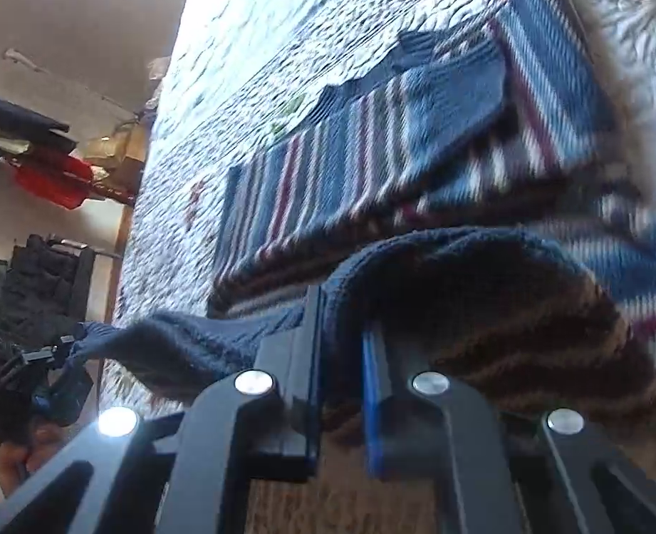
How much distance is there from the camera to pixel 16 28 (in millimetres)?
1887

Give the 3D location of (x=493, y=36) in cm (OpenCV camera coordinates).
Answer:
(13.2, -17.9, 29.4)

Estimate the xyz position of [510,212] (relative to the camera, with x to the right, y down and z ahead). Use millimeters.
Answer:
(114, -31, 256)

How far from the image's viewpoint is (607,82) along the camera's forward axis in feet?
0.72

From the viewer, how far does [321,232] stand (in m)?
0.39

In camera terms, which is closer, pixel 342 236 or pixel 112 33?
pixel 342 236

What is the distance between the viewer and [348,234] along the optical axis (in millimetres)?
366

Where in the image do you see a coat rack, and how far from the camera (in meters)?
(11,147), 1.748 meters

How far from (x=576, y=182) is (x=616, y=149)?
0.100 feet

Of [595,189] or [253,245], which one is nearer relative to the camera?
[595,189]

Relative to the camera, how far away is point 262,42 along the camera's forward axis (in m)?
0.78

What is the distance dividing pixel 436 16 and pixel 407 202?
0.22m

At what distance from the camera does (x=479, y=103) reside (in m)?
0.28

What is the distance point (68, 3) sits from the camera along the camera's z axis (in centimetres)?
184.9

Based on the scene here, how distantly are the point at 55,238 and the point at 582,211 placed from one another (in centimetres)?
220.4

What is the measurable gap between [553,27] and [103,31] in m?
2.67

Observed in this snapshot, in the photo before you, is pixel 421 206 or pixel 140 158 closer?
pixel 421 206

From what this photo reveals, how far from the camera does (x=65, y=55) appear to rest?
217.2 cm
